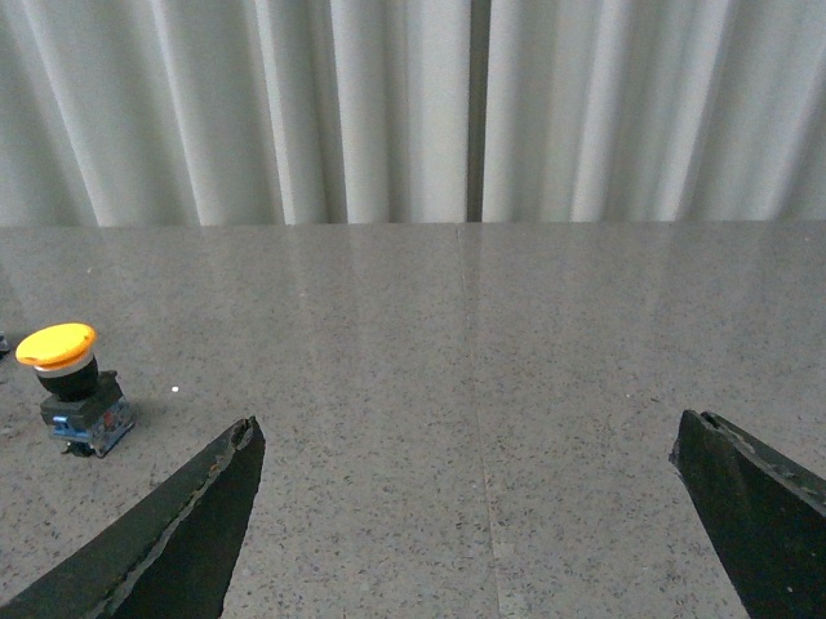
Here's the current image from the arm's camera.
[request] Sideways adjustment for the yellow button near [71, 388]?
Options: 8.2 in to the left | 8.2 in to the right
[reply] 8.2 in to the left
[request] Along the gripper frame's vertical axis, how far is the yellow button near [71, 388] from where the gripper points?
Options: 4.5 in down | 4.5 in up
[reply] 4.5 in down
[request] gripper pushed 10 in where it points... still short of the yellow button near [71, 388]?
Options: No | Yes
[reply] No
